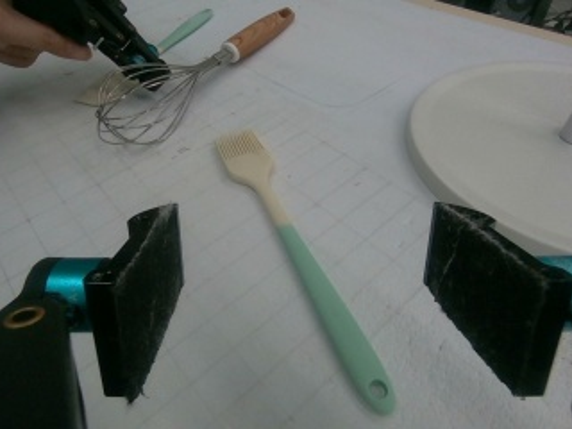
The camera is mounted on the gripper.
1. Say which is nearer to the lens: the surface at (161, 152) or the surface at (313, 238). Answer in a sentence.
In this photo, of the surface at (161, 152) and the surface at (313, 238), the one closer to the camera is the surface at (313, 238).
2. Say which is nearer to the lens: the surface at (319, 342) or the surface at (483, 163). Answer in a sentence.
In this photo, of the surface at (319, 342) and the surface at (483, 163), the one closer to the camera is the surface at (319, 342).
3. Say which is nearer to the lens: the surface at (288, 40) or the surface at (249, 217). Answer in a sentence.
In this photo, of the surface at (288, 40) and the surface at (249, 217), the one closer to the camera is the surface at (249, 217).
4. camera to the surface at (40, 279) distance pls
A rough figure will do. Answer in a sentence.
The distance between the lens and the surface at (40, 279) is 7 cm.
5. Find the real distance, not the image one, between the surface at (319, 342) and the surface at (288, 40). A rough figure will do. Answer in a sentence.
As the crow flies, the surface at (319, 342) to the surface at (288, 40) is 32 cm.
